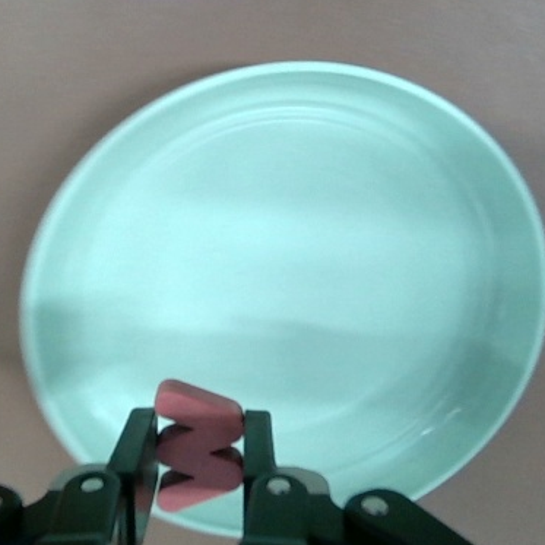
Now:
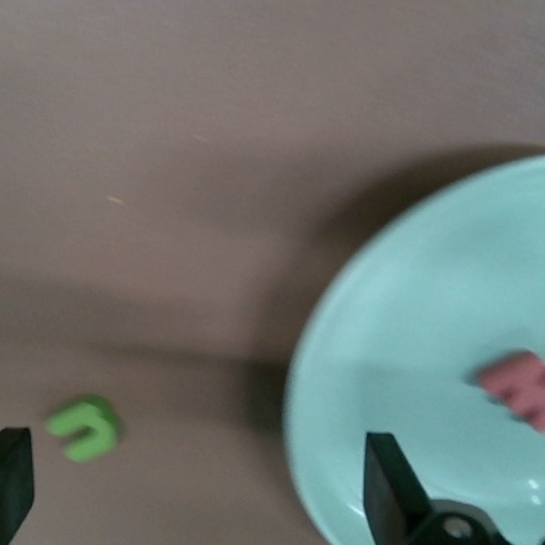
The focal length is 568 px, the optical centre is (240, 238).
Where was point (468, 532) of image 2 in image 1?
on the gripper
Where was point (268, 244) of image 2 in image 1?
[6, 177]
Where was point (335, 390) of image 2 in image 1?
[90, 323]
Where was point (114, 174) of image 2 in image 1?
out of view
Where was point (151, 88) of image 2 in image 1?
out of view
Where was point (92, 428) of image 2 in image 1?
out of view
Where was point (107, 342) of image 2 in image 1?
out of view
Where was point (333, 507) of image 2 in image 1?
[105, 442]
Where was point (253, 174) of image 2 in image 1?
out of view
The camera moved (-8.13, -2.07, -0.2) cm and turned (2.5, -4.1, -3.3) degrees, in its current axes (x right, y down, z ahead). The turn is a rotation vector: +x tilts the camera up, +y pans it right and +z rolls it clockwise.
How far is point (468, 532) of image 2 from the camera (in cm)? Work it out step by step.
In image 1: it moves with the camera, so can't triangulate
Depth by eye ~ 10.1 cm
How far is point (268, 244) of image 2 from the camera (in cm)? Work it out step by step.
In image 1: (6, 177)
Lens distortion: small
Without the rotation = (6, 177) rotated by (-2.5, 4.1, 3.3) degrees = (56, 191)
Parallax in x = 56 - 268 = -212 px
Pixels from centre = 56 - 240 = -184 px
Depth = (focal length * move right - pixels from centre * move ahead) / parallax = (568 * (-8.13) - (-184) * (-0.2)) / (-212) = (-4617.84 - 36.8) / (-212) = -4654.64 / (-212) = 22.0 cm
